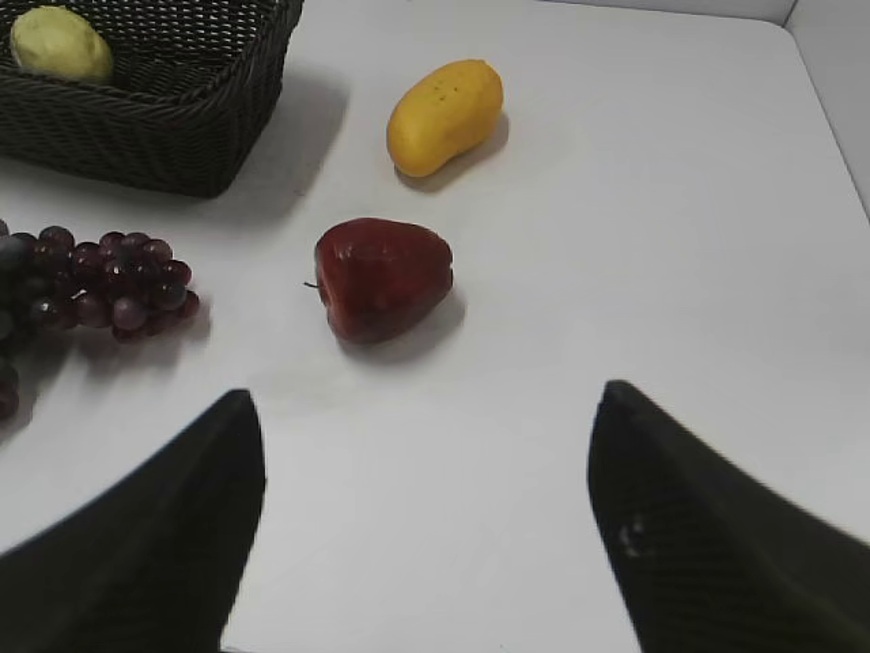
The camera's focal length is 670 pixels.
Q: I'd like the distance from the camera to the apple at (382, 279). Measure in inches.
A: 14.9 in
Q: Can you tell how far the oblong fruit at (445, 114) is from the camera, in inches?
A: 19.6 in
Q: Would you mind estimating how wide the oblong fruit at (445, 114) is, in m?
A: 0.066 m
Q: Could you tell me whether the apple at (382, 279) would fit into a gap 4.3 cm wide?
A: no
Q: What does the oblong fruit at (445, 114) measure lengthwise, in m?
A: 0.105 m
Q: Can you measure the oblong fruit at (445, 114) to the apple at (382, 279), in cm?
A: 17.9 cm
